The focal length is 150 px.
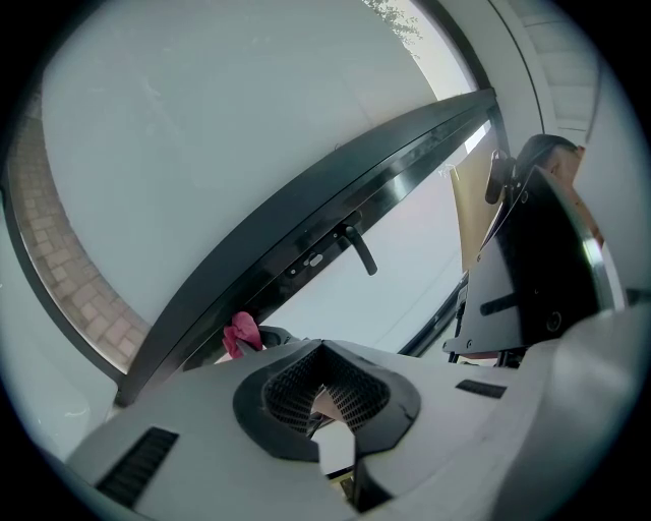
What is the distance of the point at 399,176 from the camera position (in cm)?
32.1

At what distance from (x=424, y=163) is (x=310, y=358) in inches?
19.73

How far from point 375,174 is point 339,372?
33.2 centimetres

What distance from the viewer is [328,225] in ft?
0.93

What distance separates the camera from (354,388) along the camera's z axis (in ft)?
0.21

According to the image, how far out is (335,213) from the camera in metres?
0.28

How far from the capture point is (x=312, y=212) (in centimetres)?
26.3

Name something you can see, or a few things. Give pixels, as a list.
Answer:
- handle (359,249)
- cloth (241,332)

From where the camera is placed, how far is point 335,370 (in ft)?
0.27

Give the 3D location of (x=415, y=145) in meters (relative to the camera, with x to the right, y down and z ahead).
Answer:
(0.229, -0.284, 0.310)

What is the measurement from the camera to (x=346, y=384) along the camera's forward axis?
0.236 feet

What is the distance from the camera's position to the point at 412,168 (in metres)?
0.33

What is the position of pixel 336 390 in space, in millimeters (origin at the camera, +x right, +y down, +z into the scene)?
(7, 88, 82)

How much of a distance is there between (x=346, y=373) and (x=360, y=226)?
297 mm
